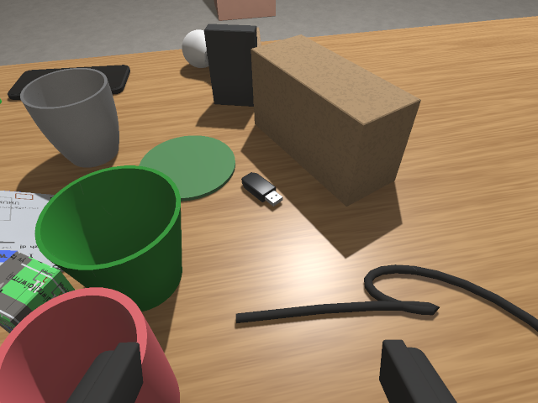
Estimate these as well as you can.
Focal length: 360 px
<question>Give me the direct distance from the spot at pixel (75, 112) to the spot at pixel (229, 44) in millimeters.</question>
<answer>176 mm</answer>
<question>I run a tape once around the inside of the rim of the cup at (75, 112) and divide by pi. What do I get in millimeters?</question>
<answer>70 mm</answer>
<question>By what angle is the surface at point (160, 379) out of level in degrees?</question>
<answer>90°</answer>
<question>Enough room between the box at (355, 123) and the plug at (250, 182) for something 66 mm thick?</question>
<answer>No</answer>
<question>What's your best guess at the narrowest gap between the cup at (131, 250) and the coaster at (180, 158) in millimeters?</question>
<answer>49 mm</answer>
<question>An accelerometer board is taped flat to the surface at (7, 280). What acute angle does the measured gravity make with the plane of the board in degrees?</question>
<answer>90°</answer>
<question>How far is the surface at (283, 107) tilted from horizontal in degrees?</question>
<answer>90°</answer>
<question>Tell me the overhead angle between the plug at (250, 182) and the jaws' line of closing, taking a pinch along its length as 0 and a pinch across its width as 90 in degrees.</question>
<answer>49°</answer>
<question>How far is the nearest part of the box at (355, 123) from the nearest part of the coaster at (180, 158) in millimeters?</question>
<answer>47 mm</answer>
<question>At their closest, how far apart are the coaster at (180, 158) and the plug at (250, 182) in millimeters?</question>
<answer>14 mm</answer>
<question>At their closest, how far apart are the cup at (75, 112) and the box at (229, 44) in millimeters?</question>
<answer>114 mm</answer>
